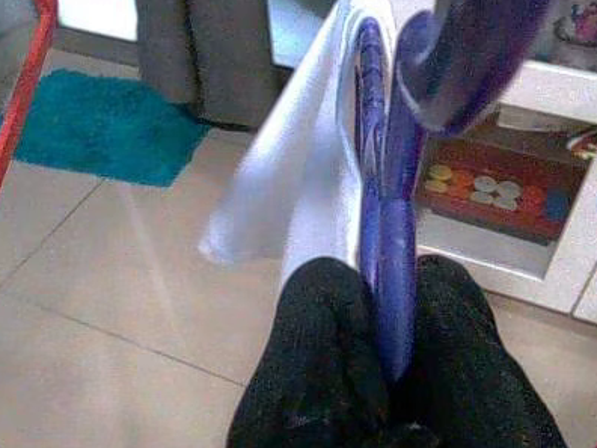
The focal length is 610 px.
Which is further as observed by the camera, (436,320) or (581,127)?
(581,127)

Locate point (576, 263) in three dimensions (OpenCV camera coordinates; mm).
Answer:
(398, 56, 854)

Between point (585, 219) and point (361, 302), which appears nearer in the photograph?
point (361, 302)

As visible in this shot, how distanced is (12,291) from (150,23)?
1.815ft

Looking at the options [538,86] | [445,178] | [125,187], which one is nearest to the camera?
[538,86]

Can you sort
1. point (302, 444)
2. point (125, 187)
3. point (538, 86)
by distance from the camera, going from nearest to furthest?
point (302, 444) < point (538, 86) < point (125, 187)

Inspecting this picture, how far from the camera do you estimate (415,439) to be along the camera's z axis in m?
0.062

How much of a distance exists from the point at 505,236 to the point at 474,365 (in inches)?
38.44

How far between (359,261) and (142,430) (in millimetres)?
940

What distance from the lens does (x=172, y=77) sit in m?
1.225

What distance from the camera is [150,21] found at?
3.823 feet

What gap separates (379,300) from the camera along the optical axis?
0.251 ft

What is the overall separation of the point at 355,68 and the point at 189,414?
35.37 inches

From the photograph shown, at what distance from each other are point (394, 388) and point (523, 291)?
959 millimetres

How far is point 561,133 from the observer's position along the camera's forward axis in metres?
0.786

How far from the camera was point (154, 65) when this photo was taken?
122.7 cm

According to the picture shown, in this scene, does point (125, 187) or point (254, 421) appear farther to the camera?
point (125, 187)

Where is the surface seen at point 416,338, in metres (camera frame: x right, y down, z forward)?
(0.015, 0.014, 0.075)

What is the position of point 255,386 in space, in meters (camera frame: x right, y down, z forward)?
(-0.005, 0.018, 0.069)

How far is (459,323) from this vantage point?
0.074 metres

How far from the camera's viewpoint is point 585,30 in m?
0.674

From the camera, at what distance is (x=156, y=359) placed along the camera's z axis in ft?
3.345
